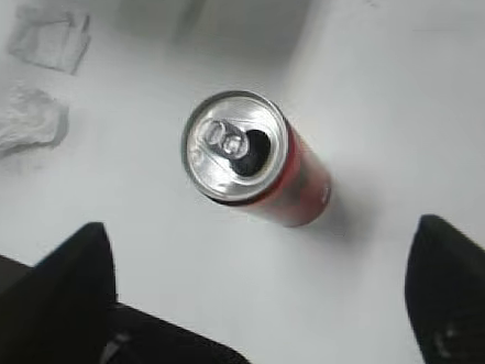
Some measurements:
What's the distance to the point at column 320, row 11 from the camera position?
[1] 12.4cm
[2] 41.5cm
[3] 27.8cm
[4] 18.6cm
[2] 41.5cm
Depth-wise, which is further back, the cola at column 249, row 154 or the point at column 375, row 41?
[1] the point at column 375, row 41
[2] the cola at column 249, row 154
[1] the point at column 375, row 41
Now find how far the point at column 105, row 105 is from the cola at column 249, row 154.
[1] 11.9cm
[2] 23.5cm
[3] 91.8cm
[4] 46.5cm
[2] 23.5cm
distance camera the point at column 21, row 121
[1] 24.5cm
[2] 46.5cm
[2] 46.5cm
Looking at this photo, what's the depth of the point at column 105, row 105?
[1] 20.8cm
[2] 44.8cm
[2] 44.8cm
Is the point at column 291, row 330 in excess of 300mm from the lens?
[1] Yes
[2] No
[1] Yes
